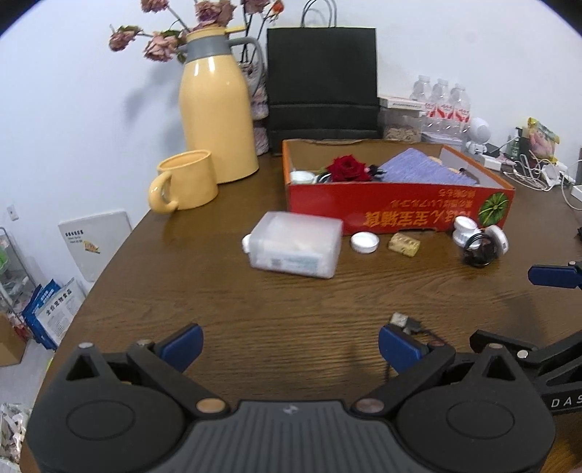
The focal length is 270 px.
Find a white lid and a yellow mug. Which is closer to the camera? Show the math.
White lid: at (364, 242), depth ≈ 29.2 cm
Yellow mug: at (184, 183), depth ≈ 38.2 cm
Compare the depths: 29.2 < 38.2
Closer: white lid
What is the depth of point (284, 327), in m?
0.220
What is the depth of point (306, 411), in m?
0.058
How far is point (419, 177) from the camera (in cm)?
35.3
